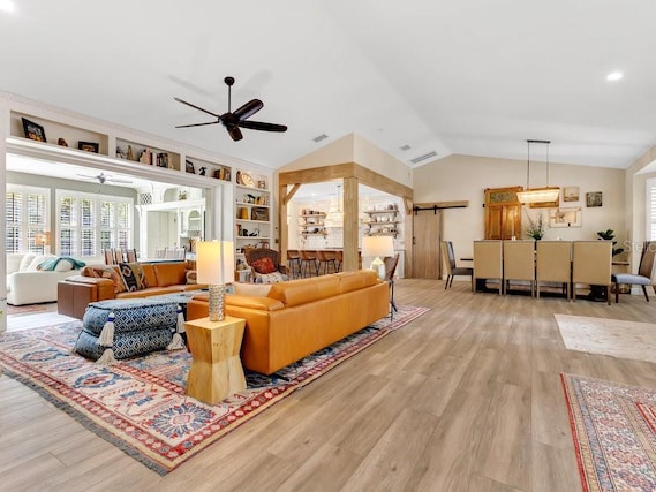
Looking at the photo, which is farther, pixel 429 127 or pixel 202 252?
pixel 429 127

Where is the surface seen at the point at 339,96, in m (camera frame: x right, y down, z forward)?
(0.19, -2.56, 5.78)

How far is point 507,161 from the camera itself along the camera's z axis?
29.8ft

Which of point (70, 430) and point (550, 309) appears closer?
point (70, 430)

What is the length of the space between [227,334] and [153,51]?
3.63 meters

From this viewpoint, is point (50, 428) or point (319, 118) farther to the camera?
point (319, 118)

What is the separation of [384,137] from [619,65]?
462cm

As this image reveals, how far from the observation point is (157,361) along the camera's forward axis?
3.07m

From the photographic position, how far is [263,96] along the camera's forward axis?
5370mm

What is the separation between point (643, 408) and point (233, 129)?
4.72m

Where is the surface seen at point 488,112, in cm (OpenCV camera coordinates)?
(274, -229, 583)

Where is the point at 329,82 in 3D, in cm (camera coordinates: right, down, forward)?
(1, -259, 536)

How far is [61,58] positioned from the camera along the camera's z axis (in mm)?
3806

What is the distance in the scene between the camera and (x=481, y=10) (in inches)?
128

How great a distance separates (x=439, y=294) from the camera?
280 inches

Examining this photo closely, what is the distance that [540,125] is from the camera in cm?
593

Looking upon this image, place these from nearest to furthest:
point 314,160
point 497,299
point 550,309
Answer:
point 550,309, point 497,299, point 314,160

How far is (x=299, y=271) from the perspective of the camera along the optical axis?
10.5 m

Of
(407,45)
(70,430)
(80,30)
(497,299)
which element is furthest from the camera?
(497,299)

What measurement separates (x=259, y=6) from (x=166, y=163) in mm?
3394

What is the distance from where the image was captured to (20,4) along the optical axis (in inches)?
123

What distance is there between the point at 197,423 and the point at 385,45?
179 inches

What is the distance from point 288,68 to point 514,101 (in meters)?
3.40
